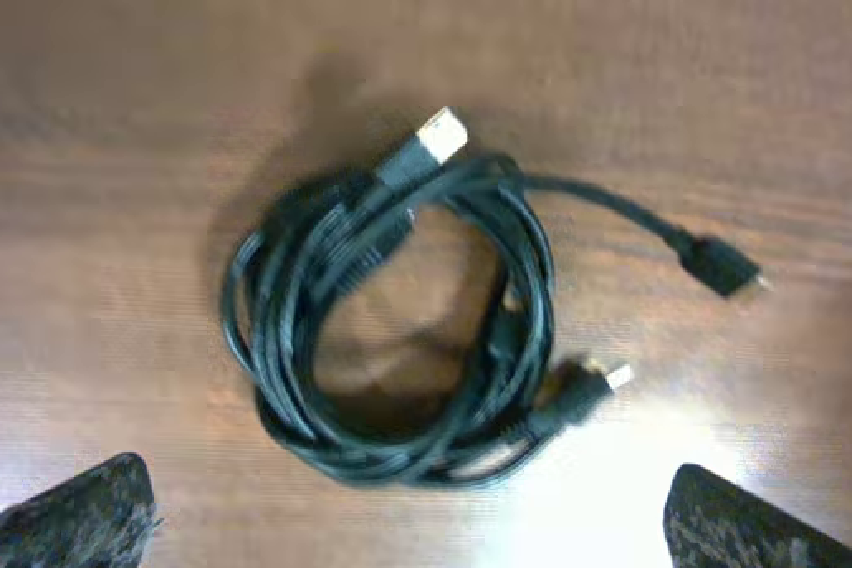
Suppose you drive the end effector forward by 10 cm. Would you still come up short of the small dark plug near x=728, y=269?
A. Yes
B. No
A.
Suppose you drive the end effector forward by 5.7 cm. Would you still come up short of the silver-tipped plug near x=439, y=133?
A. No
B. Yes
B.
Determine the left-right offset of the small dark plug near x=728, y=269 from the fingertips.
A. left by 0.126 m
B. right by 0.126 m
B.
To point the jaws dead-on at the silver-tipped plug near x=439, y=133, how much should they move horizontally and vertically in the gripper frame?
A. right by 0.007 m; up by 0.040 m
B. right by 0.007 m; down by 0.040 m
A.
